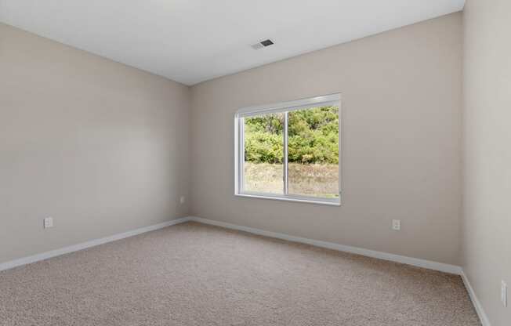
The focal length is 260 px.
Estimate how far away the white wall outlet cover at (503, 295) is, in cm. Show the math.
Edges: (504, 281), (504, 306)
Physical span: about 14.0 cm
Apparent span = 306 - 281 = 25 px
Distance = focal length * physical span / apparent span = 260 * 14.0 / 25 = 145.6 cm
